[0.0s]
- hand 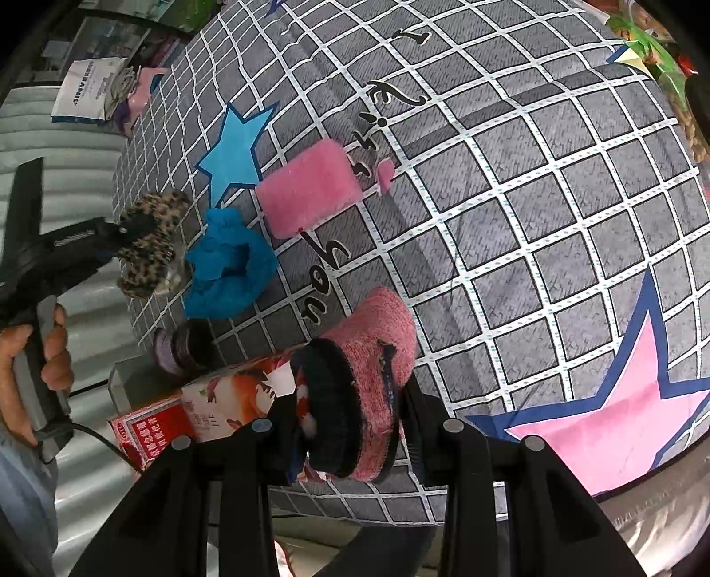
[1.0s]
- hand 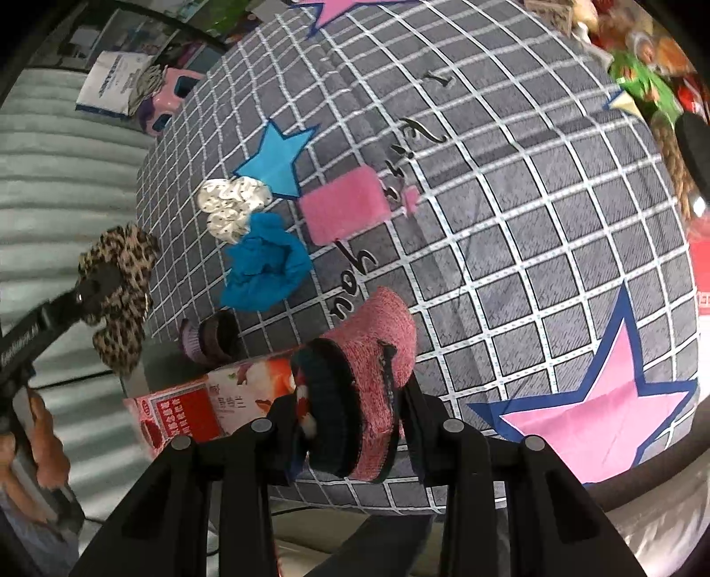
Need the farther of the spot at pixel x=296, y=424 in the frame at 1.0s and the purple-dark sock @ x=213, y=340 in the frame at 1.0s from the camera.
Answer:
The purple-dark sock @ x=213, y=340 in the frame at 1.0s
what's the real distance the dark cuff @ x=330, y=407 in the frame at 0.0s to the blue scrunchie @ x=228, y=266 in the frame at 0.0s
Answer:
166 millimeters
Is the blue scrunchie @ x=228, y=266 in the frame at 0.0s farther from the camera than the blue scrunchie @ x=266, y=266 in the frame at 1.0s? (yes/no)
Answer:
No
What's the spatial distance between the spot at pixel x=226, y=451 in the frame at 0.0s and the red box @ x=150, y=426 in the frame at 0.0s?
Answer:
218 millimeters
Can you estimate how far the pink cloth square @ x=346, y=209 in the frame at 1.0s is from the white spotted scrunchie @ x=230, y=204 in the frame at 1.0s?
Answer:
153 millimeters
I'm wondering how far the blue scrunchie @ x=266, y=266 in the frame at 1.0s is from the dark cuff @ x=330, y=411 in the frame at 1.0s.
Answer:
191 millimeters
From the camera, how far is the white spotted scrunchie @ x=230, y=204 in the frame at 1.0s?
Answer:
275 millimeters
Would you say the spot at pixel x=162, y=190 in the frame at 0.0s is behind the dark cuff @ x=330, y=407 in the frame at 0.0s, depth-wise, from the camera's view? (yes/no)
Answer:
Yes
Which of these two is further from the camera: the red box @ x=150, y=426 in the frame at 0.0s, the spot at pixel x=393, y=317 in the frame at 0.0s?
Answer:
The red box @ x=150, y=426 in the frame at 0.0s
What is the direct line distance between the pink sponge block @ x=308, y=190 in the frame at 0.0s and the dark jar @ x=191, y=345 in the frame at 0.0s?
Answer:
204 millimeters
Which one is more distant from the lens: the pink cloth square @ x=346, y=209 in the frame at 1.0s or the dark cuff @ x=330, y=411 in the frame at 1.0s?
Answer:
The pink cloth square
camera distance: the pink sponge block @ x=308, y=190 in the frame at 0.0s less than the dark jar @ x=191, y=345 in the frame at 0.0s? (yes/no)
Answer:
Yes
